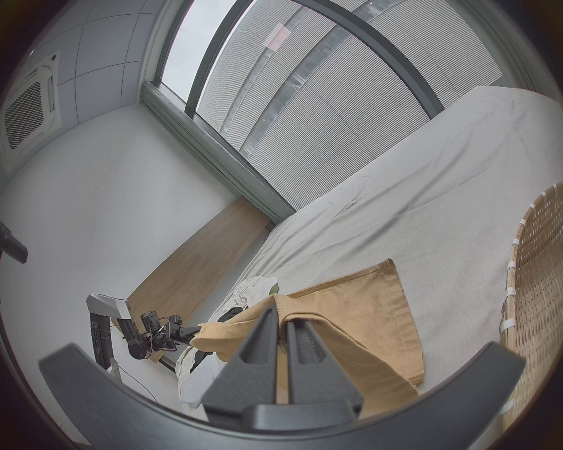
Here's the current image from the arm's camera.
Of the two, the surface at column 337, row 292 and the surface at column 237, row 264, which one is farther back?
The surface at column 237, row 264.
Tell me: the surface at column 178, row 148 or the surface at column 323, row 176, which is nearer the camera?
The surface at column 323, row 176.
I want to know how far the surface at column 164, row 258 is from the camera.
92.7 cm.
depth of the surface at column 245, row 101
104.3 cm.
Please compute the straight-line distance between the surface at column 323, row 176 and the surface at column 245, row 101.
91.7 cm.
